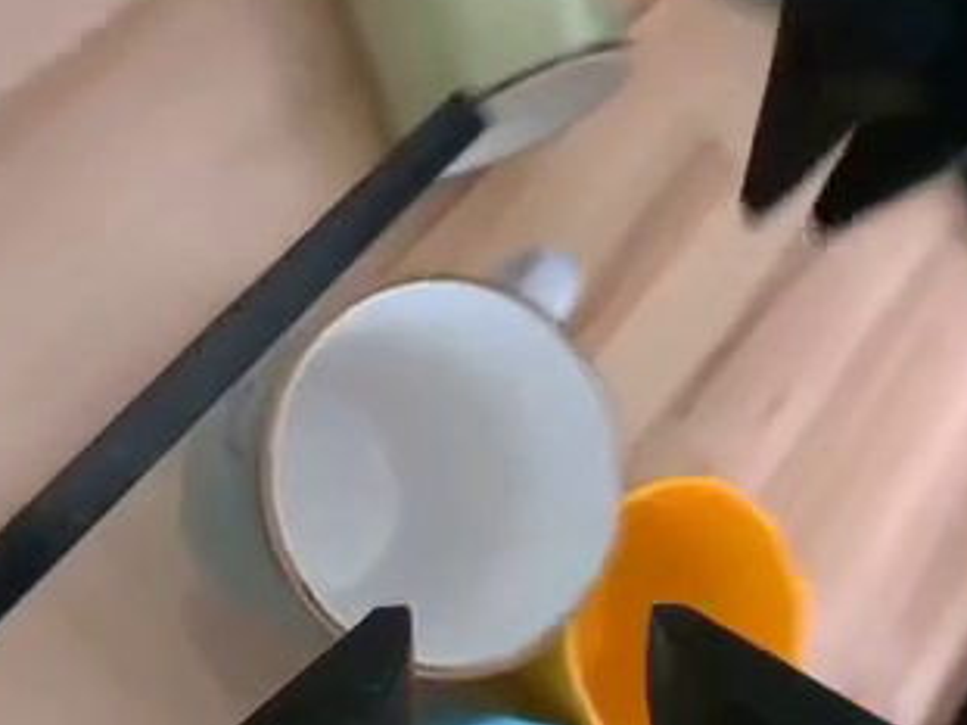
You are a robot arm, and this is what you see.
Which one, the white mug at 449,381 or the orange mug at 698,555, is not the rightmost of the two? the white mug
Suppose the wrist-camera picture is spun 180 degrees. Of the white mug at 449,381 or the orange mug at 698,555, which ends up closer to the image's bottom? the white mug
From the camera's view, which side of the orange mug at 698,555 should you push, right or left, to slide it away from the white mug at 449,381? left
